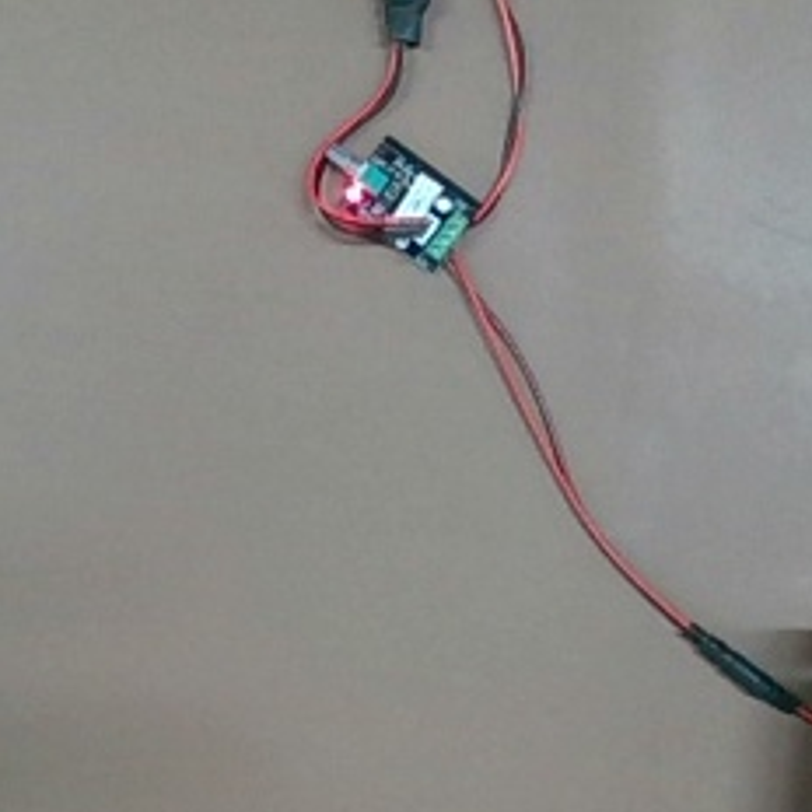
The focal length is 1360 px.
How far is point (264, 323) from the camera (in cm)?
57.5
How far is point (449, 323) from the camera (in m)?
0.576
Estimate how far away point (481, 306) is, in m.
0.575
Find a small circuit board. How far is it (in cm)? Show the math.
Location: (397, 187)
Edge pixels: (364, 169), (459, 241)
Span in pixels = √((459 − 364)² + (241 − 169)²) = 119 px
Physical span ≈ 4.9 cm
Depth = focal length × physical span / span in pixels = 1360 × 4.9 / 119 = 56.0 cm
